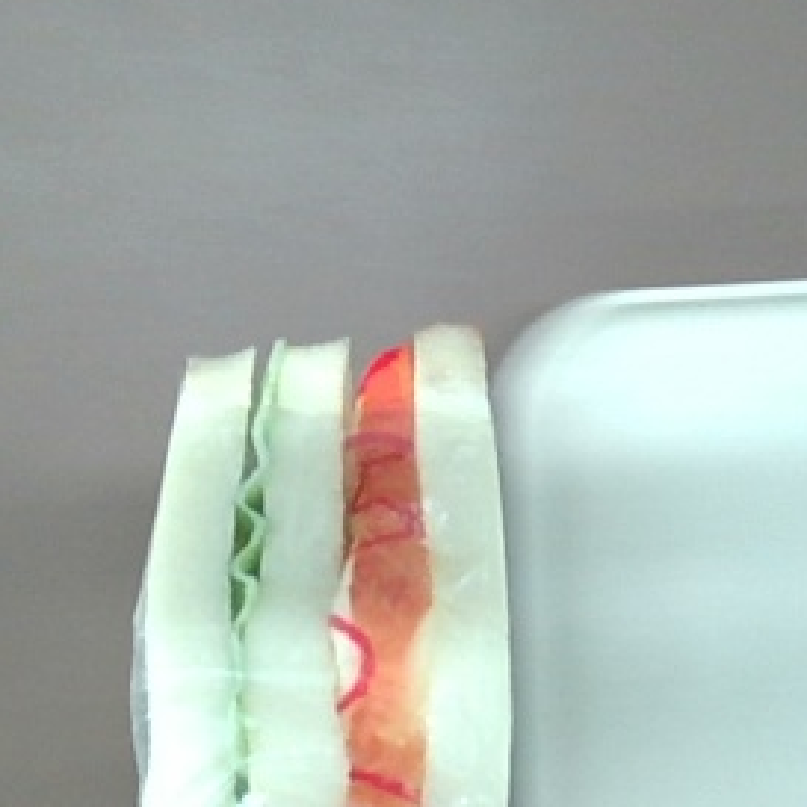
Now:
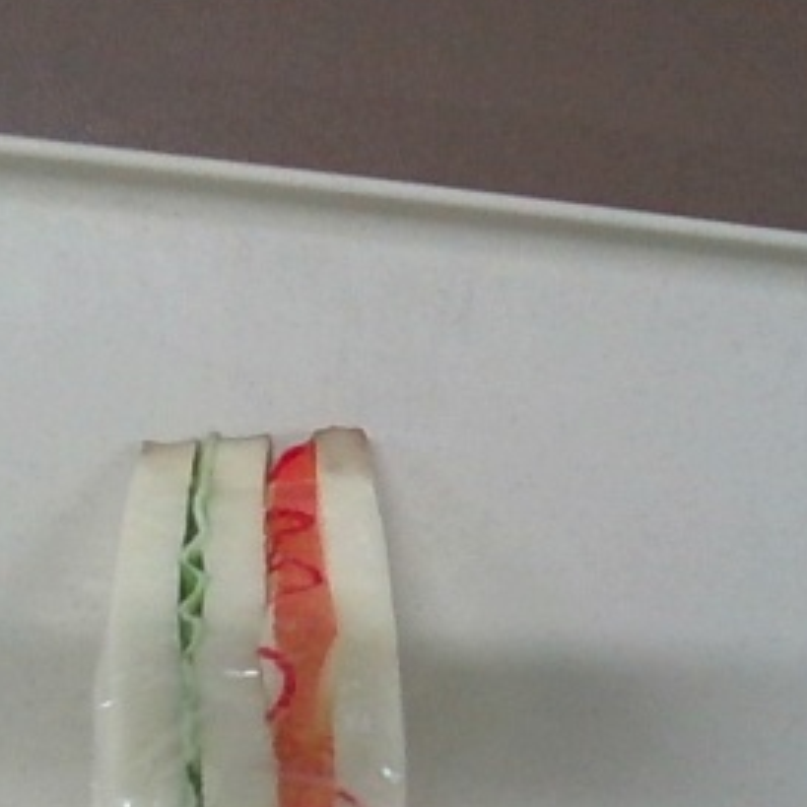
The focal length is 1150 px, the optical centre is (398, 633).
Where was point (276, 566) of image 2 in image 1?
moved
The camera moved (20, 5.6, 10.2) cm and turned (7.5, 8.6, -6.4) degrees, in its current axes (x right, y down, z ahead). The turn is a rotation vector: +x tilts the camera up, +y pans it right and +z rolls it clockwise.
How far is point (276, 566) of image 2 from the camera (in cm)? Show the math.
In image 1: it moved, so can't triangulate
Depth ~ 20.5 cm
